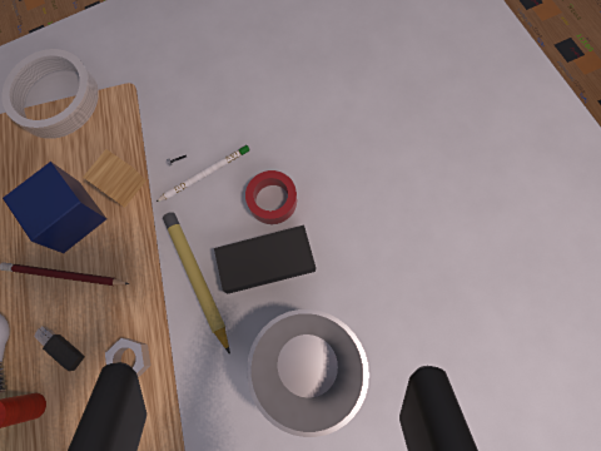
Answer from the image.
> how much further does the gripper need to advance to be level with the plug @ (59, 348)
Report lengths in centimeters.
18.9 cm.
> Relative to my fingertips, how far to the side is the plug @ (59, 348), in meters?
Left by 0.187 m.
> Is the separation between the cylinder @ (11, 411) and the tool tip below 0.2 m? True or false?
False.
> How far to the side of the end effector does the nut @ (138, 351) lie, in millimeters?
Left by 114 mm.
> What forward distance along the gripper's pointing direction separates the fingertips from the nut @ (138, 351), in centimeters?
18.1 cm.
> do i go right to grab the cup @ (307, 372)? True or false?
True.
